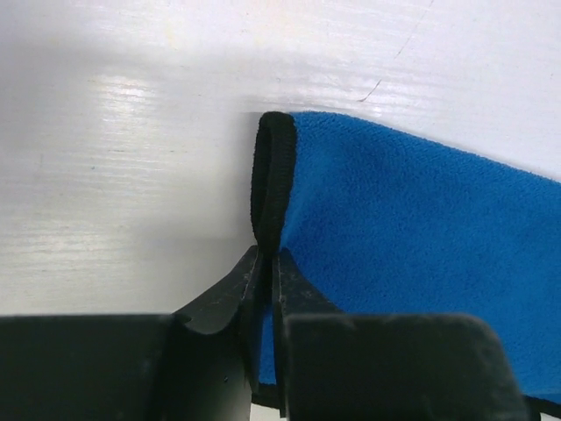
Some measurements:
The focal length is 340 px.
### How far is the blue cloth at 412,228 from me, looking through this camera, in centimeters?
15.5 centimeters.

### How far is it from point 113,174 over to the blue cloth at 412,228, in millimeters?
127 millimeters.

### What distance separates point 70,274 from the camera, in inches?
5.3 inches.

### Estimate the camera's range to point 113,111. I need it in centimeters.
12.1 centimeters.

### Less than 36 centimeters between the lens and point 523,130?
Yes.

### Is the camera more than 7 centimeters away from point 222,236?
Yes.

